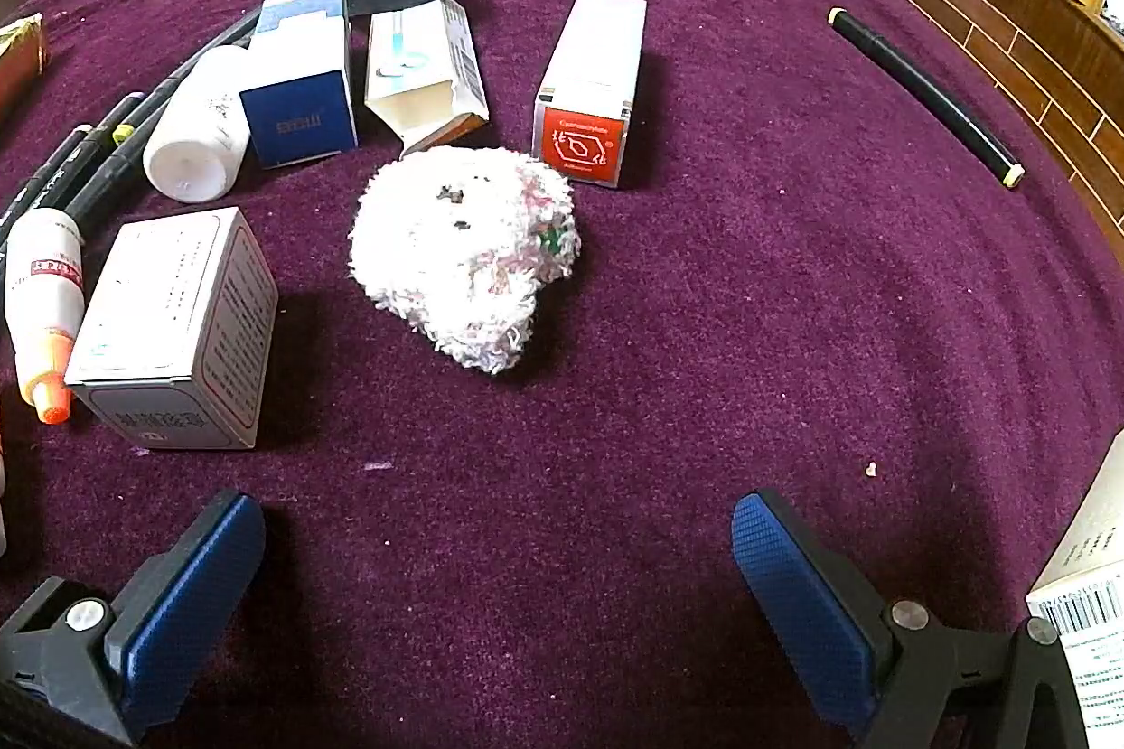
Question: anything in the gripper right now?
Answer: No, it's empty

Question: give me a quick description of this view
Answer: An open gripper with blue pads faces a purple cloth scattered with small boxes, bottles, black pens and a fluffy white object.

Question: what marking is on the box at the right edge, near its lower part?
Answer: a barcode

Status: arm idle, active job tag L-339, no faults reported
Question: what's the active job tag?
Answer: The active job tag is L-339.

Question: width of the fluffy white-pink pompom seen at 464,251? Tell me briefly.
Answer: I'd say 49 millimetres.

